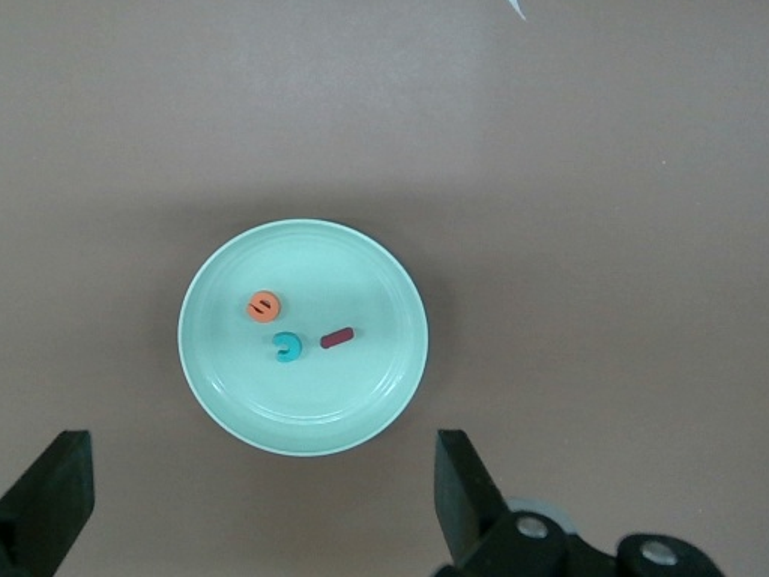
Prompt: Sideways, where's the green plate located at x=322, y=403 compared to the fingertips?
Response: Right by 2.7 centimetres.

Prompt: fingertips to the green plate located at x=322, y=403, forward component along the approach axis only?
Response: 31.5 centimetres.

